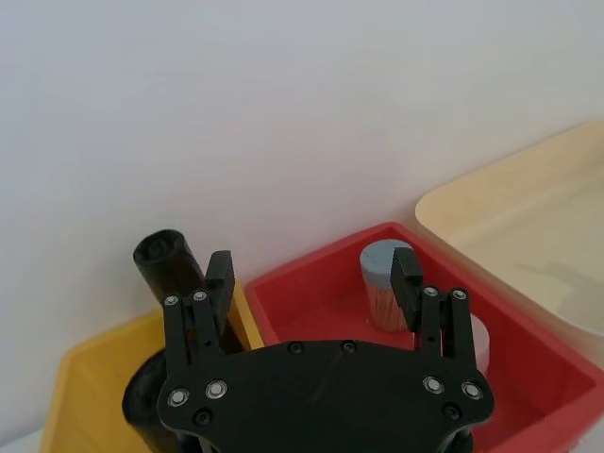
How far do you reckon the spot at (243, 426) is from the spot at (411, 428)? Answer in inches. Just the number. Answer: 1.6
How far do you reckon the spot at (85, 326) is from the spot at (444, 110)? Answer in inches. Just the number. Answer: 17.0
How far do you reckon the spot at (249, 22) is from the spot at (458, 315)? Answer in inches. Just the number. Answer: 10.8
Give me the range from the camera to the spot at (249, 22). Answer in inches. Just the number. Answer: 11.8
